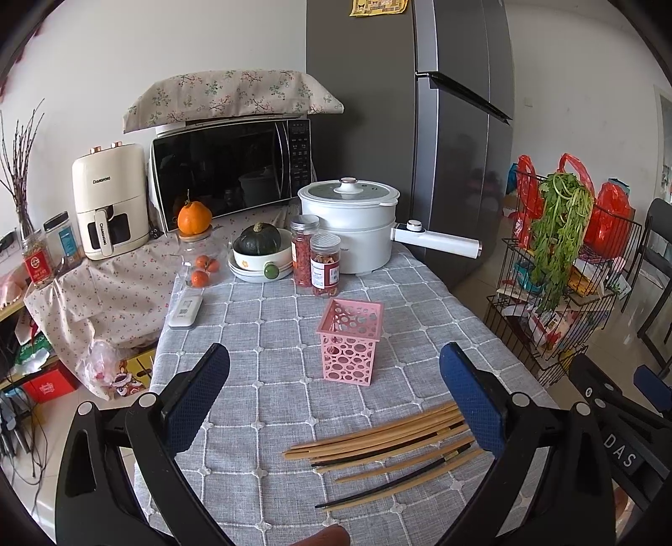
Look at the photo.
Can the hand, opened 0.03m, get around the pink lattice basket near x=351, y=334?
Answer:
no
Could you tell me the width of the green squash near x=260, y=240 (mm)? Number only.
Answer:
101
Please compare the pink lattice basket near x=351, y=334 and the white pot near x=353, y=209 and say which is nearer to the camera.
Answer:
pink lattice basket
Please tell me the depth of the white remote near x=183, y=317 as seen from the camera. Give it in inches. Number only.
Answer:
17.2
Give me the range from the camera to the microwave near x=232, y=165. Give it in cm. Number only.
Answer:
59.1
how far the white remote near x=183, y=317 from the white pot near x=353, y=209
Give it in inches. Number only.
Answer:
15.7
